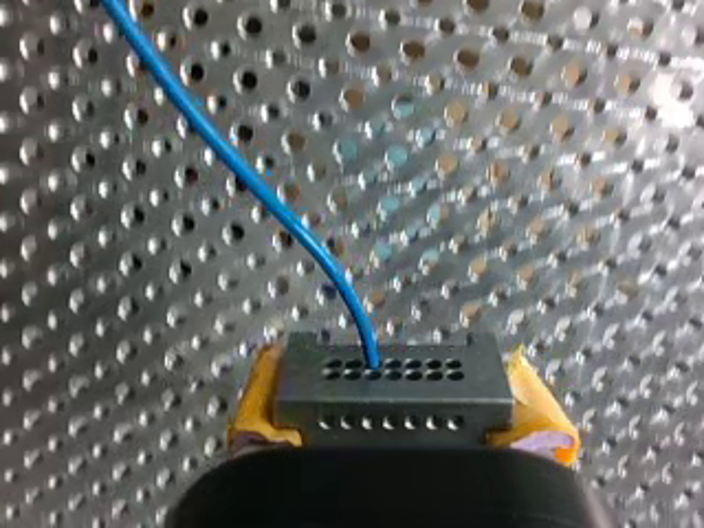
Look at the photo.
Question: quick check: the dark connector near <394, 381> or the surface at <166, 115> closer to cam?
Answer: the dark connector near <394, 381>

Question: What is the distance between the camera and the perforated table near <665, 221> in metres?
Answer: 0.257 m

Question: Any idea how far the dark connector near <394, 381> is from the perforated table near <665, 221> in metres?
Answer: 0.186 m

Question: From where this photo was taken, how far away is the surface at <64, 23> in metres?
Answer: 0.254 m

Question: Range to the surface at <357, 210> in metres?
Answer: 0.264 m

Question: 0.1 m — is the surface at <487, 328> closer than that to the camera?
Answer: no

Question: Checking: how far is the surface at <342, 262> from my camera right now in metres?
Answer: 0.270 m

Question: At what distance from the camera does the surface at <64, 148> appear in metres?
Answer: 0.265 m

